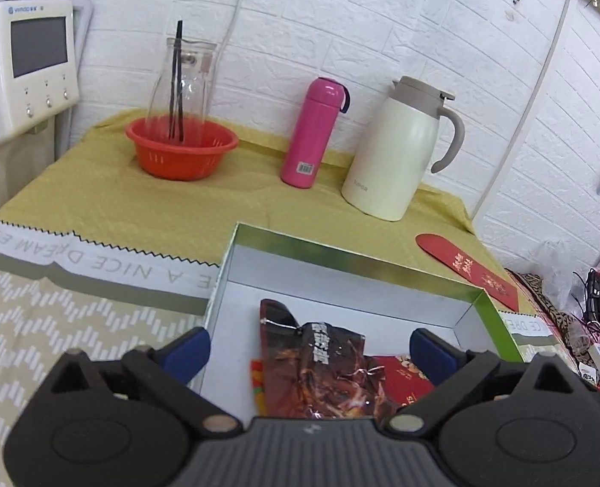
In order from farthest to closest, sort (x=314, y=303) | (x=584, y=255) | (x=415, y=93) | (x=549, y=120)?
(x=584, y=255), (x=549, y=120), (x=415, y=93), (x=314, y=303)

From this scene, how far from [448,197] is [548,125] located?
36.3cm

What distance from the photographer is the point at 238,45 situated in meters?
0.480

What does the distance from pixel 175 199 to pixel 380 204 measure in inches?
13.59

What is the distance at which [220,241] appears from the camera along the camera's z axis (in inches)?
14.09

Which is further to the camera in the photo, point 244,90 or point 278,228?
point 244,90

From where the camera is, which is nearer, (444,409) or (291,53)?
(444,409)

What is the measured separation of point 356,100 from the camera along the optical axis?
559 mm

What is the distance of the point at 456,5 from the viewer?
0.439 metres

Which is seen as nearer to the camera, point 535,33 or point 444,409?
point 444,409

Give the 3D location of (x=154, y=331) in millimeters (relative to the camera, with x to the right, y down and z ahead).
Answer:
(-119, 70, 232)

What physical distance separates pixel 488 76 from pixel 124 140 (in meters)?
0.744

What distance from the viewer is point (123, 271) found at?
270mm

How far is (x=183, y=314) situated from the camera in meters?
0.256

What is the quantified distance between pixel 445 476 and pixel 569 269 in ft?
3.425

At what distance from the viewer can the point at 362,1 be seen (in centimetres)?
44.4

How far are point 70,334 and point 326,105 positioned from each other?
1.562 ft

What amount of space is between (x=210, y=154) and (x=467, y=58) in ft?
1.770

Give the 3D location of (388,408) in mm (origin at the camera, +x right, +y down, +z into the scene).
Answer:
(63, 119, 201)

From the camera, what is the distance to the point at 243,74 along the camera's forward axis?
513mm

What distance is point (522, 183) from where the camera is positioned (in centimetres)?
67.9

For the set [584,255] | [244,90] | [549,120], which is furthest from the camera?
[584,255]

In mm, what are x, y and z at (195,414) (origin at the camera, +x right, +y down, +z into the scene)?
(-24, 39, 62)
